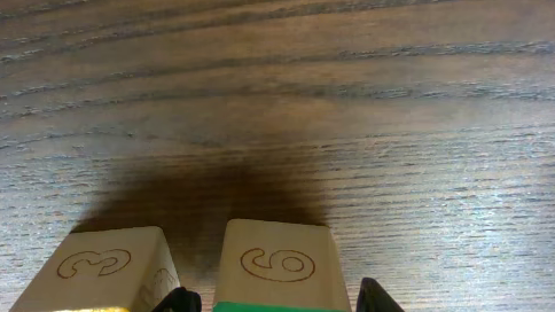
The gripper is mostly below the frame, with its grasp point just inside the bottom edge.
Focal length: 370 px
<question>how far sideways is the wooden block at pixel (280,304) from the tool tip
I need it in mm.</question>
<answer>4 right</answer>
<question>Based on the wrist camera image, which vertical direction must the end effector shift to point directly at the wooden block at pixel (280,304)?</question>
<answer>up</answer>
